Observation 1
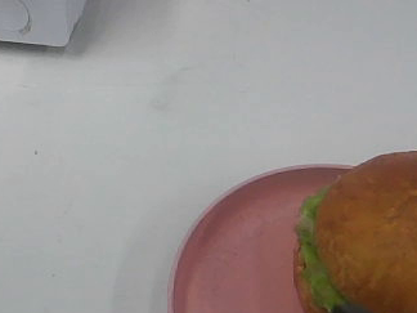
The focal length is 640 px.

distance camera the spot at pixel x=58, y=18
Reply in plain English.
The z-distance from the camera to the spot at pixel x=58, y=18 is 19.4 inches.
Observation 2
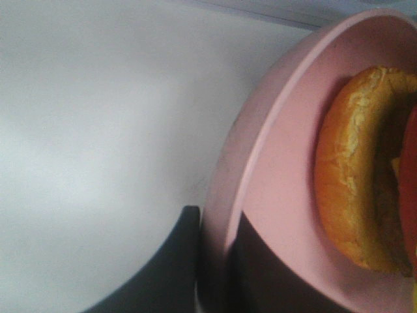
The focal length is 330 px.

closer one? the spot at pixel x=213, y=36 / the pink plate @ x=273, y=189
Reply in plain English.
Between the spot at pixel x=213, y=36 and the pink plate @ x=273, y=189, the one more in the foreground is the pink plate @ x=273, y=189.
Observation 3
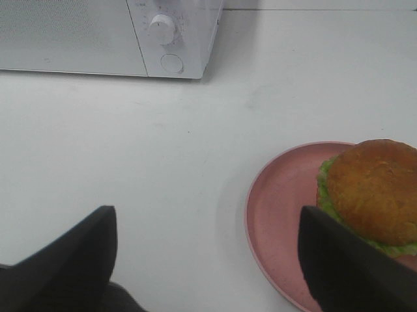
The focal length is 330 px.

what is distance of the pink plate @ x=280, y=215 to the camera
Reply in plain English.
The depth of the pink plate @ x=280, y=215 is 14.7 inches.
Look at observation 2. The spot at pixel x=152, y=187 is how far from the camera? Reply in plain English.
The spot at pixel x=152, y=187 is at a depth of 8.8 inches.
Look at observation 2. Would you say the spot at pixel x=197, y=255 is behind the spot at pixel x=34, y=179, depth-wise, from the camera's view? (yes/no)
no
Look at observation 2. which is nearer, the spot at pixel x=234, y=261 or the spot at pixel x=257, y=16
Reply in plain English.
Measured from the camera, the closer of the spot at pixel x=234, y=261 and the spot at pixel x=257, y=16 is the spot at pixel x=234, y=261.
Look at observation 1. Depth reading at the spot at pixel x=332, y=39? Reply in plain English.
By my estimate, the spot at pixel x=332, y=39 is 22.3 inches from the camera.
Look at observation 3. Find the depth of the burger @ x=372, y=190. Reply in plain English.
Measured from the camera, the burger @ x=372, y=190 is 11.2 inches away.
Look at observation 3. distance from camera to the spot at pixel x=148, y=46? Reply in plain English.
The distance from the camera to the spot at pixel x=148, y=46 is 19.3 inches.
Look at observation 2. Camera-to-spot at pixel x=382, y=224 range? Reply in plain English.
The estimated depth of the spot at pixel x=382, y=224 from the camera is 5.6 inches.
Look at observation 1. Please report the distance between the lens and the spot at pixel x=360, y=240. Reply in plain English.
The distance from the camera to the spot at pixel x=360, y=240 is 12.8 inches.
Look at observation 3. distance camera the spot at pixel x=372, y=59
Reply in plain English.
Measured from the camera, the spot at pixel x=372, y=59 is 21.5 inches away.
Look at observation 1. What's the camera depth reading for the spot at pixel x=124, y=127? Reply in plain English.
In camera coordinates, the spot at pixel x=124, y=127 has a depth of 18.8 inches.
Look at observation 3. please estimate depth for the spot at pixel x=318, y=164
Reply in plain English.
Along the camera's viewing axis, the spot at pixel x=318, y=164 is 16.1 inches out.
